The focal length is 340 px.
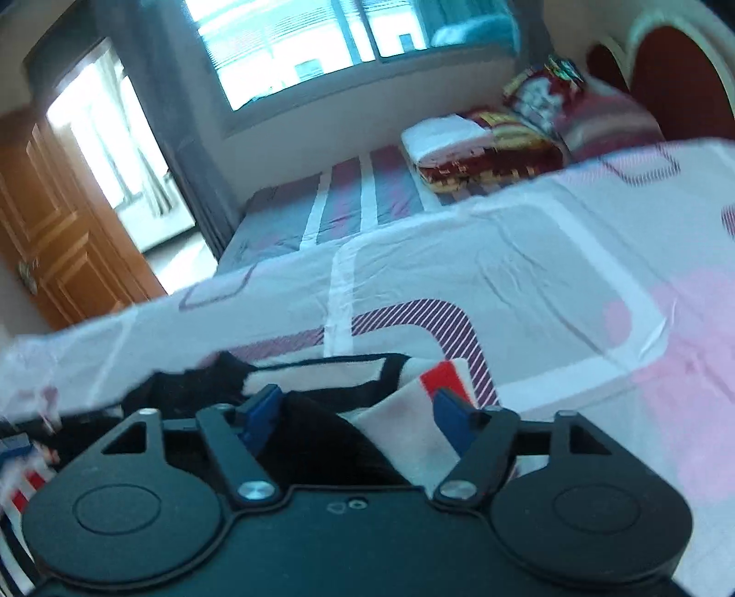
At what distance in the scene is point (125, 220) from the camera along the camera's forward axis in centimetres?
320.7

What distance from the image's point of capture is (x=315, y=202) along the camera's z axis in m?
1.38

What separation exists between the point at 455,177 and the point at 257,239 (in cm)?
76.9

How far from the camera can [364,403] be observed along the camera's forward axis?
0.21 meters

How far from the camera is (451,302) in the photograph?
0.27 metres

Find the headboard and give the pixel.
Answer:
(680, 78)

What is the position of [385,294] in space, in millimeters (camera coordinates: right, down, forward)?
(20, -16, 303)

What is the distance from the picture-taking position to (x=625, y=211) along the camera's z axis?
0.884ft

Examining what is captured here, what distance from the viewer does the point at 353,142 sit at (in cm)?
164.9

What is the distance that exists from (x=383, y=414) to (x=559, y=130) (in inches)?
50.21

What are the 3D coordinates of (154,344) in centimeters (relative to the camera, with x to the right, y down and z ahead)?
(-25.9, 3.9, 36.6)

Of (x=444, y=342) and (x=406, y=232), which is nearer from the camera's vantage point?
(x=444, y=342)

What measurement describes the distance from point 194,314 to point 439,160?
3.118ft

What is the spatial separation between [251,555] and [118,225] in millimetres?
2749

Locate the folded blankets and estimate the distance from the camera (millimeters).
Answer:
[482,147], 998 millimeters

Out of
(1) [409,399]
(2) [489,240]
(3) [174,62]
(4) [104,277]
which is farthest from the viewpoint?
(4) [104,277]

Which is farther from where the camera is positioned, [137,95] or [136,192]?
[136,192]

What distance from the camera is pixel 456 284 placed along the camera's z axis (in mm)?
284

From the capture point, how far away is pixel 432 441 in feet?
0.57
